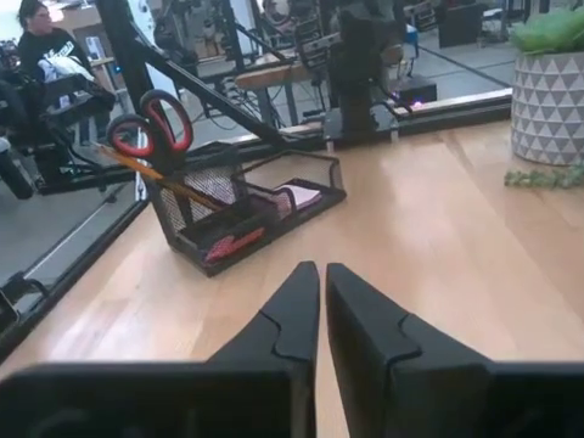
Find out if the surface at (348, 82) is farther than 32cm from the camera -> yes
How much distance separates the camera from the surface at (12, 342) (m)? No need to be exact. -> 0.37m
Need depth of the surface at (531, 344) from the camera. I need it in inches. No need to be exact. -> 10in
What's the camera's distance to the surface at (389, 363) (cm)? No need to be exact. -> 6cm
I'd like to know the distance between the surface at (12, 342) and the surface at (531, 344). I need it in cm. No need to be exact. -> 44cm
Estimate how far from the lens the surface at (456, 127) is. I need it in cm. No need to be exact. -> 66cm
